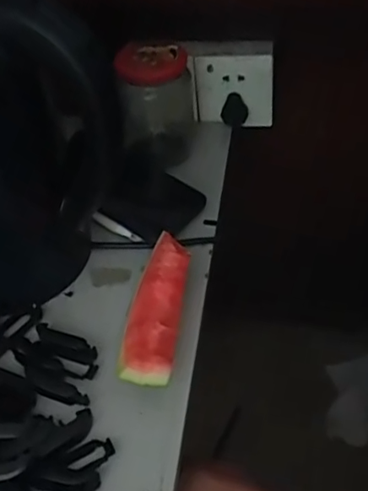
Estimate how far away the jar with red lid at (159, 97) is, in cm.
59.3
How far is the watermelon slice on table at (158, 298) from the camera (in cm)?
45.1
